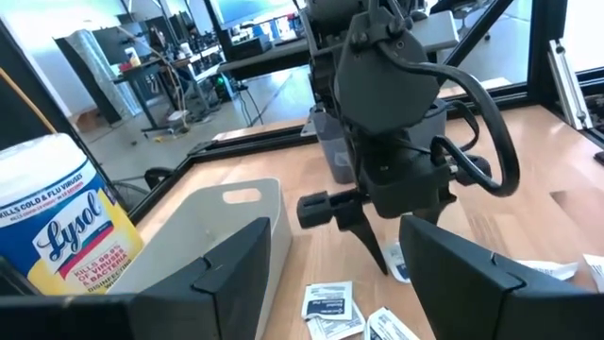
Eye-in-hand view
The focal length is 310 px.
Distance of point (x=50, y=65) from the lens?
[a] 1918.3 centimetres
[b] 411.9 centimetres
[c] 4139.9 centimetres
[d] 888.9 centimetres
[b] 411.9 centimetres

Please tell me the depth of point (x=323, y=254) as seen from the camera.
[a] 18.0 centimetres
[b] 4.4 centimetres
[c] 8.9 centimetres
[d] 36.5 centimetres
[d] 36.5 centimetres

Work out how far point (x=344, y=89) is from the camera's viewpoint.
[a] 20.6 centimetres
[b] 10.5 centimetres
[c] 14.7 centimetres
[a] 20.6 centimetres

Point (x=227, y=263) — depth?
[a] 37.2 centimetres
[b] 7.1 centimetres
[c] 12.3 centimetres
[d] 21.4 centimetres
[b] 7.1 centimetres

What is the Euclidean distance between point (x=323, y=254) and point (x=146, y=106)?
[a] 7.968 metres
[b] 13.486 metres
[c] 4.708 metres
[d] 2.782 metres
[c] 4.708 metres

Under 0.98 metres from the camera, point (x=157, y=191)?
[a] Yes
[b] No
[a] Yes

